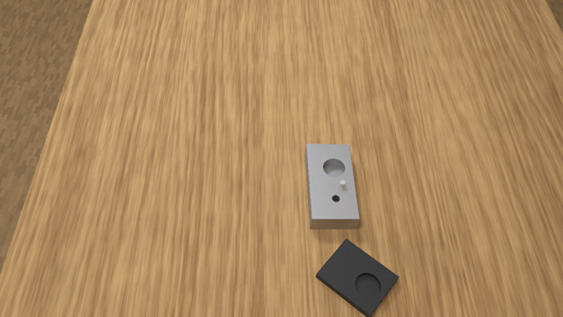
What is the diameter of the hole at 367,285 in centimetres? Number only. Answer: 3
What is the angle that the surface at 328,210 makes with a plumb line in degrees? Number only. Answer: 90
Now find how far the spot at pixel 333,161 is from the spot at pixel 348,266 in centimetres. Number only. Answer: 15
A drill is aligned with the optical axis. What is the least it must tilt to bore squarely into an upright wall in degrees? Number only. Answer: 54
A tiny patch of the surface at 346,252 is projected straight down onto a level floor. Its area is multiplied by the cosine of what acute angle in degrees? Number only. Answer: 0
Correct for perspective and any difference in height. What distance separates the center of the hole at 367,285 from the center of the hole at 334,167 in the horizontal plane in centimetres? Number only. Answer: 16
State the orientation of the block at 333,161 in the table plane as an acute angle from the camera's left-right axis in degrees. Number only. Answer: 88
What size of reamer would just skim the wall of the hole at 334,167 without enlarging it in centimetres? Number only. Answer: 3
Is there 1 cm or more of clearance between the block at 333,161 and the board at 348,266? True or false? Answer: true
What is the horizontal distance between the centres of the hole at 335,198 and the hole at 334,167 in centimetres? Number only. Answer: 5
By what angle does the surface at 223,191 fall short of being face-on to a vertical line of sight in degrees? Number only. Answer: 0
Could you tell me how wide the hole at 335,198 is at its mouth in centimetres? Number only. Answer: 1
